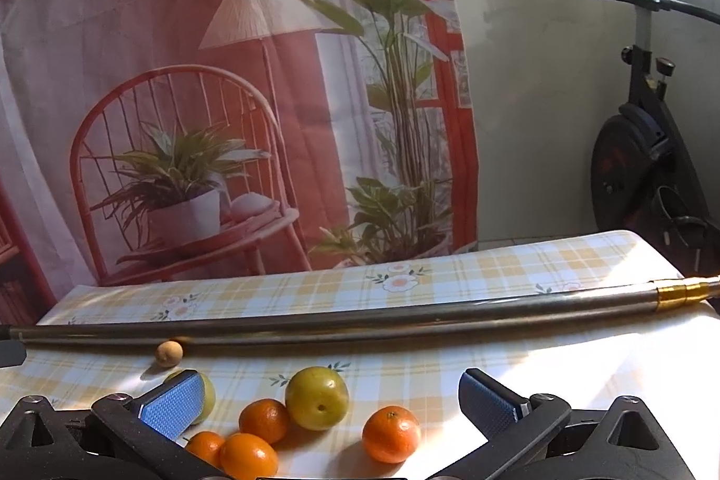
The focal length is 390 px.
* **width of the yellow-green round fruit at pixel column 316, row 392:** 1.8 inches
